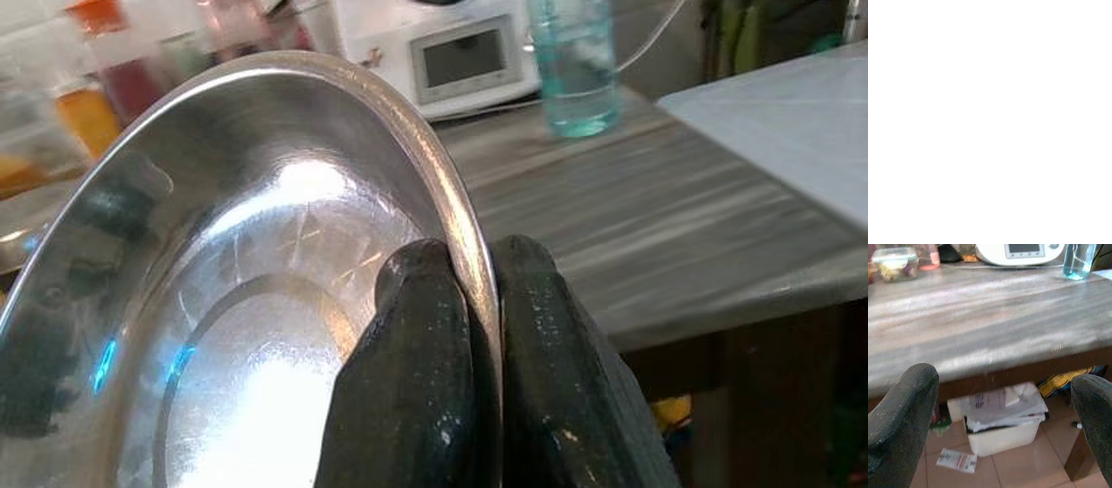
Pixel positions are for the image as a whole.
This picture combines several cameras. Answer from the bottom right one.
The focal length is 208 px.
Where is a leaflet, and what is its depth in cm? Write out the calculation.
Pixel: (956, 460)
Edges: (939, 457), (975, 464)
Size in pixels = √((975 − 939)² + (464 − 457)²) = 37 px
Physical size ≈ 15.5 cm
Distance = focal length × physical size ÷ size in pixels = 208 × 15.5 ÷ 37 = 87.1 cm
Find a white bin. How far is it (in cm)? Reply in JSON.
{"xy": [1003, 422], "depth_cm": 73.2}
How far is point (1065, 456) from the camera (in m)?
0.868
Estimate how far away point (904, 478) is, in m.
0.068
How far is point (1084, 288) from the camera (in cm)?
44.0
